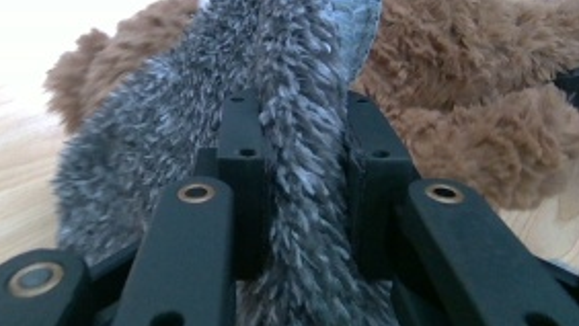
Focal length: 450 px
Input: Guess how far the spot at x=545, y=44 is from the lens.
Output: approximately 0.248m
Input: camera to the spot at x=502, y=160 distance pls
Output: approximately 0.197m
Input: Okay, the spot at x=42, y=48 versus the fuzzy grey cloth near x=274, y=93: which one's closer to the camera?
Output: the fuzzy grey cloth near x=274, y=93
Input: What distance is the spot at x=415, y=115 from the camera at?
Output: approximately 0.211m
Input: Let me know the depth of the spot at x=335, y=130.
Output: approximately 0.093m
Input: How far away does the spot at x=1, y=197 sit from the point where this was shot?
Output: approximately 0.239m
